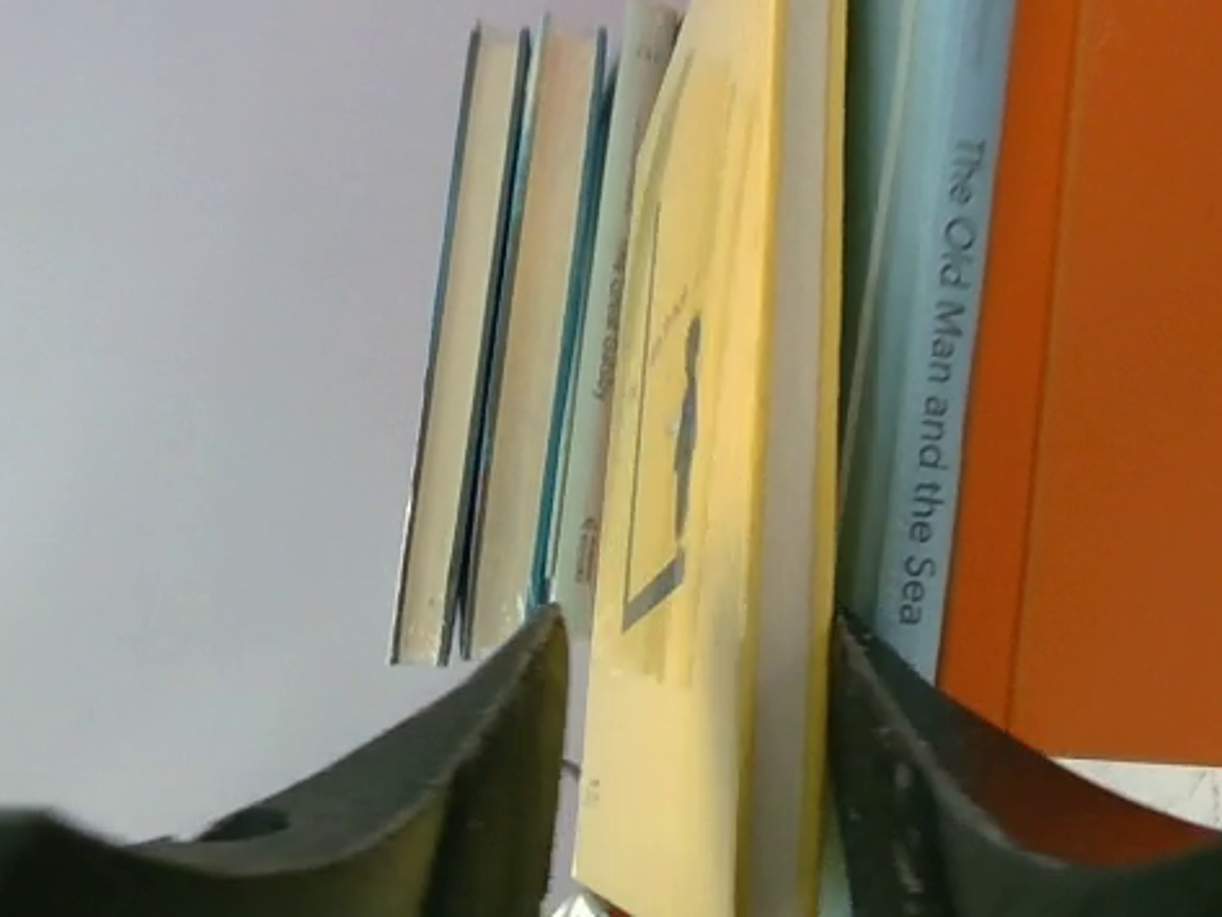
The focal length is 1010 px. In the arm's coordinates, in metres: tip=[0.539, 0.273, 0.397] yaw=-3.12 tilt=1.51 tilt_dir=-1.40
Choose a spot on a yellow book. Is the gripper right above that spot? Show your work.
Yellow book: at (716, 507)
Where the gripper would land: (712, 626)
Gap right in the image ~ 0.003 m
Gap up in the image ~ 0.018 m
Image right, in the arm's axes = (cos(yaw), sin(yaw)) = (cos(-3.12), sin(-3.12)) = (-1.000, -0.022)
Image up, in the arm's axes = (-sin(yaw), cos(yaw)) = (0.022, -1.000)
Move = gap right * image right + gap up * image up = 0.003 * (-1.000, -0.022) + 0.018 * (0.022, -1.000) = (-0.003, -0.018) m
Goal = tip + move = (0.539, 0.273) + (-0.003, -0.018) = (0.536, 0.255) m
Distance to move = sqrt((-0.003)**2 + (-0.018)**2) = 0.018 m
Lined up (within 0.02 m)? 0.018 < 0.02, so yes
